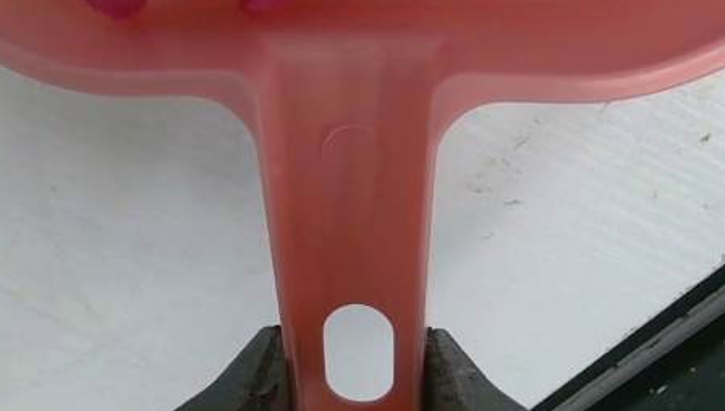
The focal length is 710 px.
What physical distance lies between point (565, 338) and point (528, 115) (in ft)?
0.30

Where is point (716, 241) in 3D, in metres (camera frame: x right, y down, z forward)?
(0.100, 0.010, 0.197)

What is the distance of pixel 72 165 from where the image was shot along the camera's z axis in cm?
17.7

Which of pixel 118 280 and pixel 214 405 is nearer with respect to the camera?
pixel 214 405

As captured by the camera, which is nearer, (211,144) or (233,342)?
(211,144)

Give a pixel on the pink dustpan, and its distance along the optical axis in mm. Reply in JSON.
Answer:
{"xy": [353, 201], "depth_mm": 116}

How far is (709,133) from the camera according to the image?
17.3 cm

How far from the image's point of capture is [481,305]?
214 mm

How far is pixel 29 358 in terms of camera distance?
0.23 m

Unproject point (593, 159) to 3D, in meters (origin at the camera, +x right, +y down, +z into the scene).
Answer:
(0.058, -0.011, 0.177)

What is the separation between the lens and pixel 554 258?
7.92 inches

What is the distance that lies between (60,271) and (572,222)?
0.14m

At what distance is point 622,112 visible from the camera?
0.17 meters

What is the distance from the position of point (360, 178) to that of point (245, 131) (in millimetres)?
65

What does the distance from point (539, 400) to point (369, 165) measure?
168 mm

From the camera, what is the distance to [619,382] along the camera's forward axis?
0.25 meters

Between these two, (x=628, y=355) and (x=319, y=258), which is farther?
(x=628, y=355)

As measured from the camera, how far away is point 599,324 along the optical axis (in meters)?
0.22
